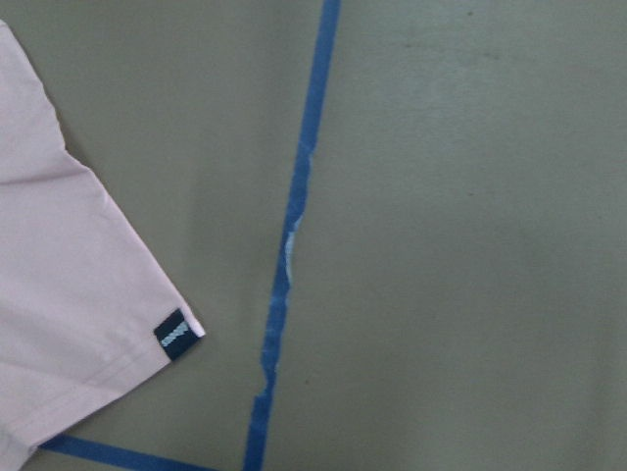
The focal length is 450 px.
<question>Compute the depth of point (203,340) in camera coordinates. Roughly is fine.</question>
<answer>Approx. 24 cm</answer>
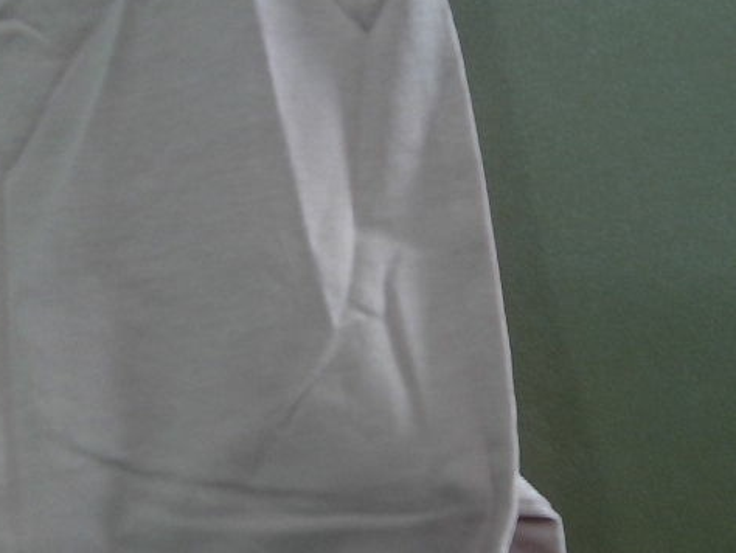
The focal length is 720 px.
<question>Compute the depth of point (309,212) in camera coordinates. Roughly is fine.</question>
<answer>Approx. 16 cm</answer>
